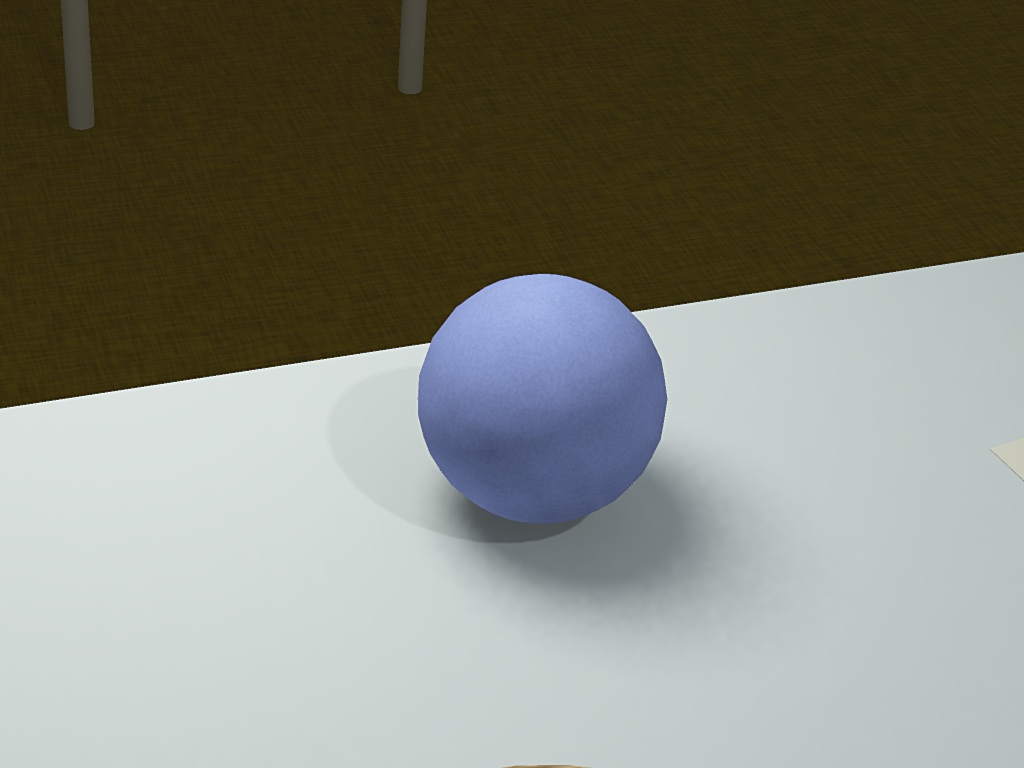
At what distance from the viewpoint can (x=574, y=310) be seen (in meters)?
0.441

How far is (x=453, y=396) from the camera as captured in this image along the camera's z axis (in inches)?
17.34

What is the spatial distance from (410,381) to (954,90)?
80.92 inches

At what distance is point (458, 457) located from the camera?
0.444m

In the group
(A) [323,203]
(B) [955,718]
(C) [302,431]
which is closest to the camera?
(B) [955,718]

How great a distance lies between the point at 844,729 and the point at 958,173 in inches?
76.74

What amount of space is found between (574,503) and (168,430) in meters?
0.105

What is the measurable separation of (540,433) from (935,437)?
0.124 m

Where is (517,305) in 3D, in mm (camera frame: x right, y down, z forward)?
(1, -17, 442)

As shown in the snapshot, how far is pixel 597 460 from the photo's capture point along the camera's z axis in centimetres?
43.9

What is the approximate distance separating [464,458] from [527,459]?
1.5 centimetres

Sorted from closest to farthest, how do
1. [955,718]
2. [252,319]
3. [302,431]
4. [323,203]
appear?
1. [955,718]
2. [302,431]
3. [252,319]
4. [323,203]

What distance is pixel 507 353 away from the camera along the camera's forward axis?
0.436 metres

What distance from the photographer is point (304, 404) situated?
0.498m

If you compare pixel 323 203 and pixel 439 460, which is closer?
pixel 439 460

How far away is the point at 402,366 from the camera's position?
513mm

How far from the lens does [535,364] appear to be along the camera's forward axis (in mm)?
434

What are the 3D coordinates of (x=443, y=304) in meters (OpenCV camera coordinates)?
(-0.068, -0.079, 2.022)

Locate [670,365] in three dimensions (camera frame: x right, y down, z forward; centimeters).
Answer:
(4.1, -0.5, 52.2)

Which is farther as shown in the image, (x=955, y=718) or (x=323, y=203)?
(x=323, y=203)

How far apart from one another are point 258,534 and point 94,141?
1.821 m

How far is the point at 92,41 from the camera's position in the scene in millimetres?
2385

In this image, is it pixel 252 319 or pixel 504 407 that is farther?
pixel 252 319
